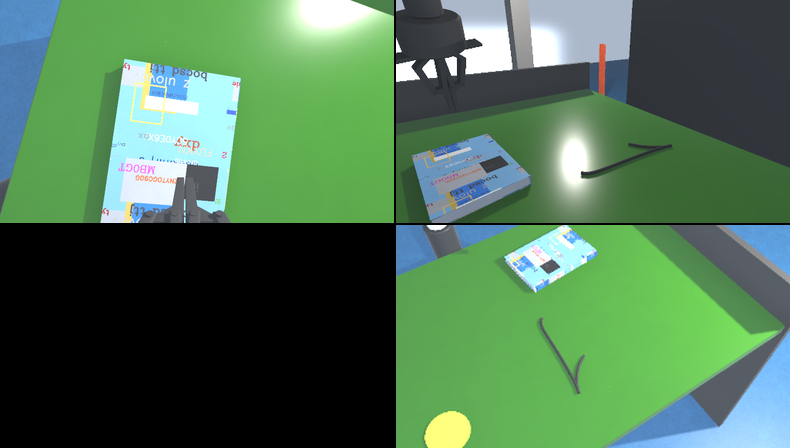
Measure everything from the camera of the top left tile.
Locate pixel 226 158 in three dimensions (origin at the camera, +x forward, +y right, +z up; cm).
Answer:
(31.2, 3.8, -6.1)

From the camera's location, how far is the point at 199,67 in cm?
32.6

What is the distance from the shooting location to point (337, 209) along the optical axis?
0.363 meters

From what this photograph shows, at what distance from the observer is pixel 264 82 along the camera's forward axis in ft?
1.125

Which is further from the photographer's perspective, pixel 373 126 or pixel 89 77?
pixel 373 126

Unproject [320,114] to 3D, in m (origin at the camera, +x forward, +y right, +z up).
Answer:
(0.358, 0.181, -0.004)

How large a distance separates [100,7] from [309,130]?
335 millimetres

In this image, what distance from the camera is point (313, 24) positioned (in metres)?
0.358

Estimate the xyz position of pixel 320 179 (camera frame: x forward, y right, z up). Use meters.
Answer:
(0.358, 0.181, -0.100)

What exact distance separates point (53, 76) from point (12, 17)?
0.847 metres

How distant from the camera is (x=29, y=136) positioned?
28.7cm

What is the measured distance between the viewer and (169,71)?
299mm

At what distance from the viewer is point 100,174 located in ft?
0.990

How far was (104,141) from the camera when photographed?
0.303 metres

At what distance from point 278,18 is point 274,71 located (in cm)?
7.9

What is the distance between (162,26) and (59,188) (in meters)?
0.246

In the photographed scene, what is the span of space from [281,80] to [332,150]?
0.428ft

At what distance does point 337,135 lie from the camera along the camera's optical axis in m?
0.363

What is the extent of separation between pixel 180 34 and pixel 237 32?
0.082 meters
